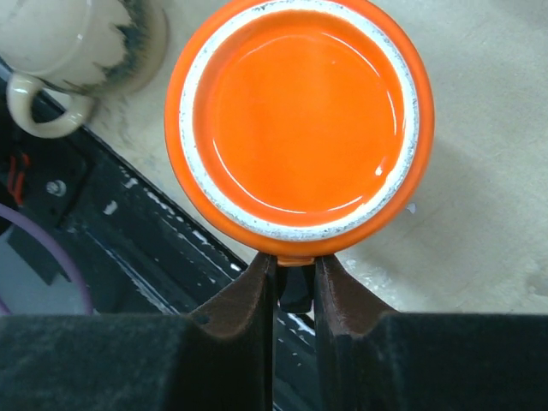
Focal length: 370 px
<question>Farther one, the spot at pixel x=265, y=309 or the spot at pixel x=82, y=252? Format: JSON</question>
<answer>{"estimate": "spot at pixel x=82, y=252"}</answer>
<question>Where along the depth axis is the spot at pixel x=408, y=151, counting from the camera, in mm? Format: JSON</question>
<answer>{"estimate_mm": 104}</answer>
<question>I'm trying to figure out if the spot at pixel x=523, y=239 or the spot at pixel x=324, y=287 is closer to the camera. Which? Format: JSON</question>
<answer>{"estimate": "spot at pixel x=324, y=287"}</answer>
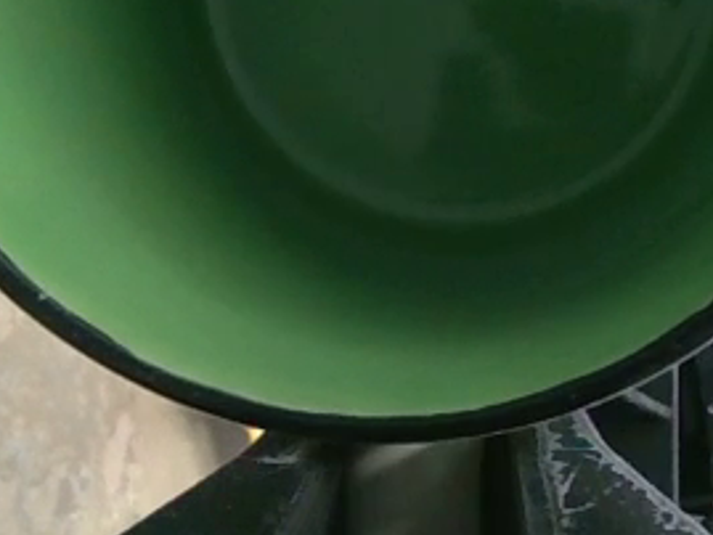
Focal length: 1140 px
<question>Farther one, the spot at pixel x=478, y=9 or the spot at pixel x=337, y=395? Format: JSON</question>
<answer>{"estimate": "spot at pixel x=478, y=9"}</answer>
<question>Where along the depth axis is the spot at pixel x=292, y=276, counting from the camera, in mm? Format: JSON</question>
<answer>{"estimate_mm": 138}</answer>
<question>I'm trying to figure out if the spot at pixel x=512, y=17 or the spot at pixel x=486, y=451 is closer to the camera. Which? Format: JSON</question>
<answer>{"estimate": "spot at pixel x=486, y=451"}</answer>
